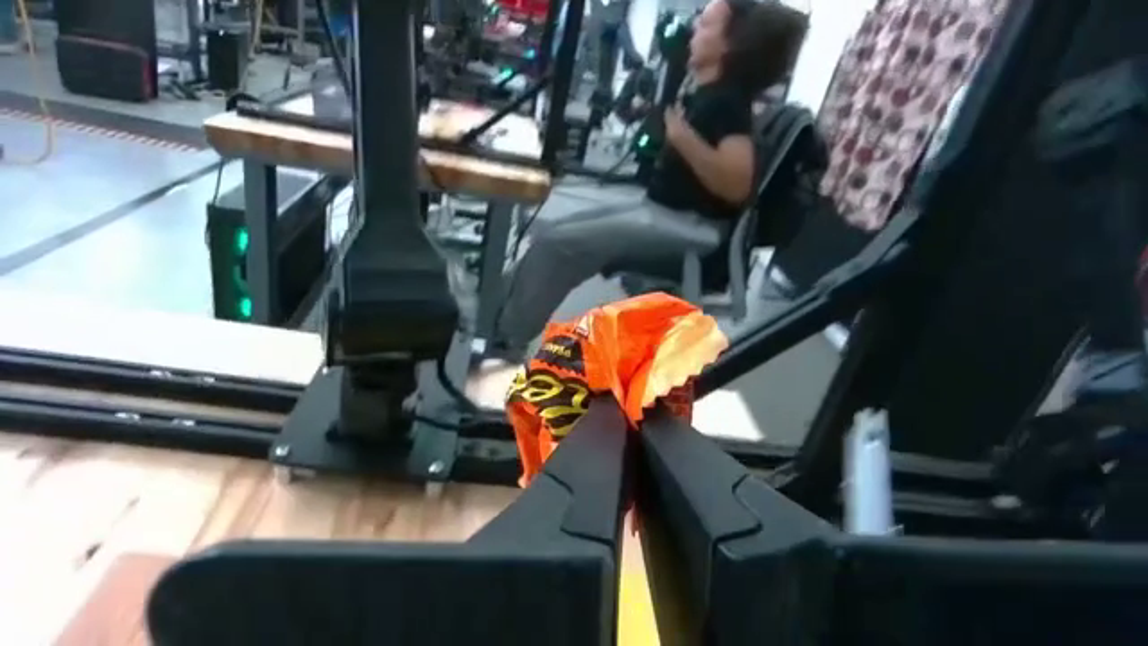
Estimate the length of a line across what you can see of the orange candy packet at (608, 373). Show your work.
True size ~ 4.5 cm
Endpoints: (509, 417), (716, 327)
Size in the image = sqrt((716 - 509)**2 + (417 - 327)**2) = 226 px
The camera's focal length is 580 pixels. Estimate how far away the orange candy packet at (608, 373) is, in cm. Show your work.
Depth = focal length * true size / size in the image = 580 * 4.5 / 226 = 11.5 cm
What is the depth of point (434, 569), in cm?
3.5
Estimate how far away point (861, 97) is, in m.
3.194
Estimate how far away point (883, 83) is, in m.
3.057
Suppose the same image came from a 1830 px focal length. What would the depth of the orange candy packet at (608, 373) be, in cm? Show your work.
Depth = focal length * true size / size in the image = 1830 * 4.5 / 226 = 36.4 cm
